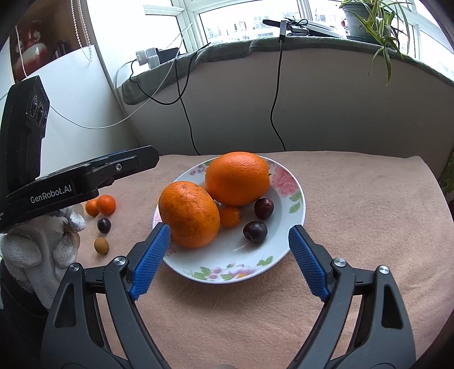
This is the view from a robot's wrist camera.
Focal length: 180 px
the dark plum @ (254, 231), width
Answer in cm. 2.4 centimetres
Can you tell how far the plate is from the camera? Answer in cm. 16.0 centimetres
